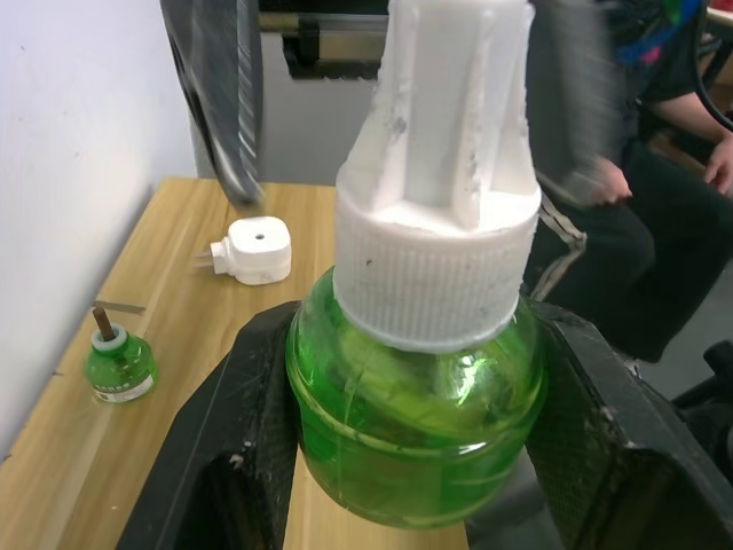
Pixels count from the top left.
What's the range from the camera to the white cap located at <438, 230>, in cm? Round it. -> The depth is 5 centimetres.
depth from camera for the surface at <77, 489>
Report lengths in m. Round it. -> It's about 0.27 metres away.
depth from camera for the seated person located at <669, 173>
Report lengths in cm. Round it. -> Approximately 90 centimetres.
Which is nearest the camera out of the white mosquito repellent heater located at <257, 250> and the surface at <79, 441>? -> Pretty sure it's the surface at <79, 441>.
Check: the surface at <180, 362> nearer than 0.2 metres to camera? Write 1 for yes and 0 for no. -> 0
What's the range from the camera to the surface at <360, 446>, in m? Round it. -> The surface at <360, 446> sits about 0.06 metres away.
